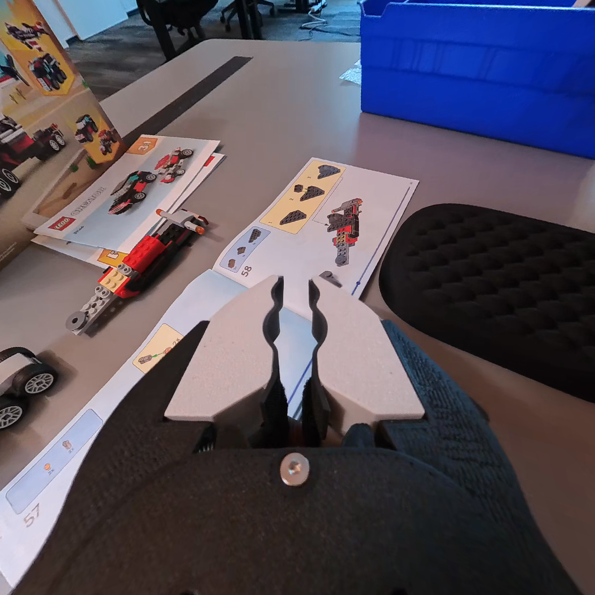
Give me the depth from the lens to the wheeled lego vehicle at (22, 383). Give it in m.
0.163 metres

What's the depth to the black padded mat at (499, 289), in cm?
16.7 centimetres

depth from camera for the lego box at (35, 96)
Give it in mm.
242 millimetres

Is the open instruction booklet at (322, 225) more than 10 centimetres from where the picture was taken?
yes

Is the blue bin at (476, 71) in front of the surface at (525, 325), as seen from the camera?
no

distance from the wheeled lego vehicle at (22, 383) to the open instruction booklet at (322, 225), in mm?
250 millimetres

